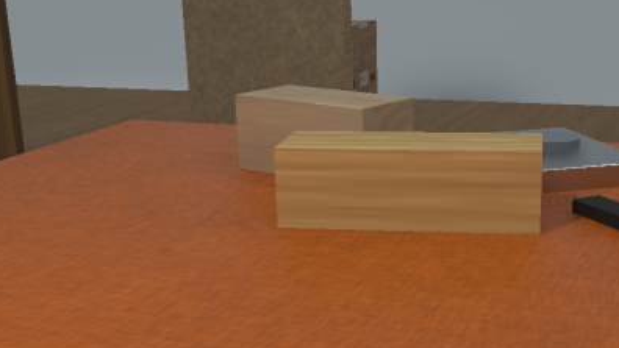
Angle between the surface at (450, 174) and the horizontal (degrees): 90
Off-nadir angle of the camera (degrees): 77
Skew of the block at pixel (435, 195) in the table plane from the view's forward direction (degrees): 77
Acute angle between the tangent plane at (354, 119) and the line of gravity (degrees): 0
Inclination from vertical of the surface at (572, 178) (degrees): 0
